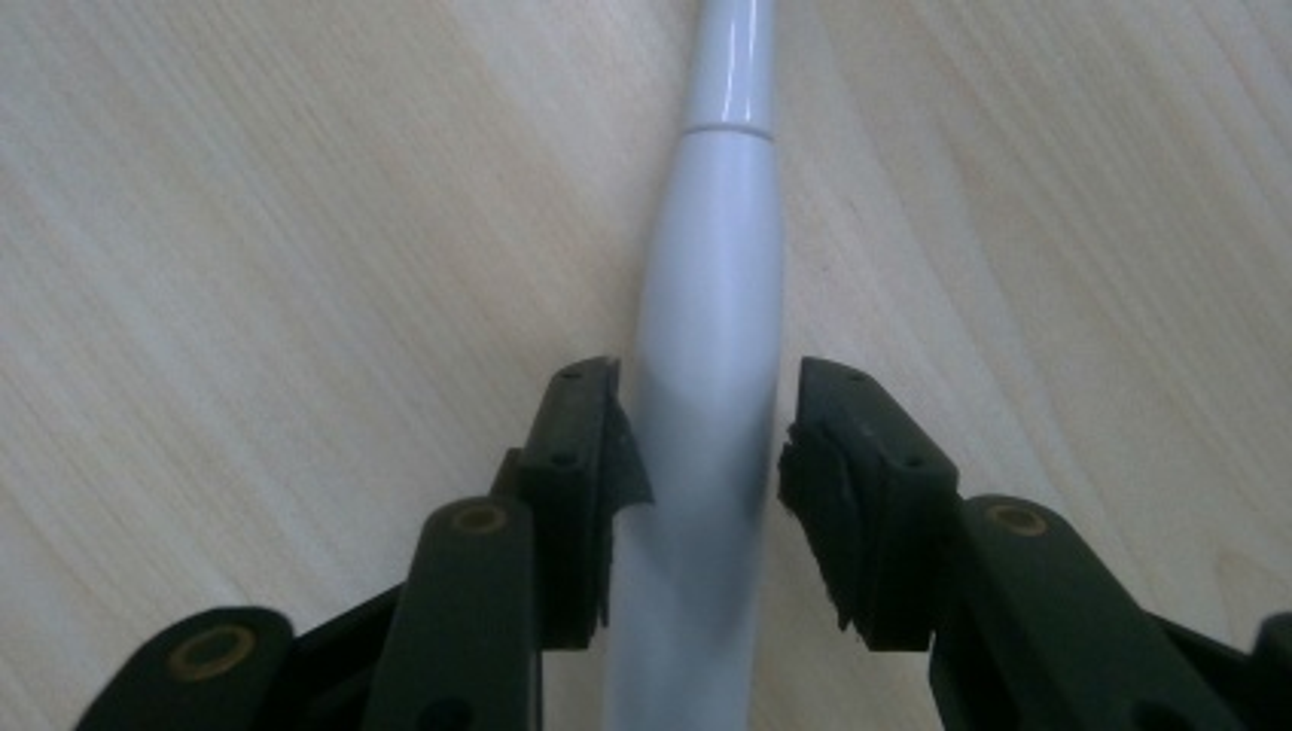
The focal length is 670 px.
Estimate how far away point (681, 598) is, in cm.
9.2
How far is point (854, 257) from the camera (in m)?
0.129
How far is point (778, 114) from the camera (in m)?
0.126
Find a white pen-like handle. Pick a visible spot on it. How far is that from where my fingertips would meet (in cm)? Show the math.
Where the fingertips would meet: pixel (697, 403), depth ≈ 11.2 cm
White pen-like handle: pixel (684, 586), depth ≈ 9.1 cm
Forward = object depth − fingertip depth = 9.1 − 11.2 = -2.1 cm
Right of the fingertips ≈ -0.3 cm
Down from the fingertips ≈ 2.4 cm
Straight-line distance = √(forward² + right² + down²) = √((-2.1)² + (-0.3)² + 2.4²) = 3.2 cm
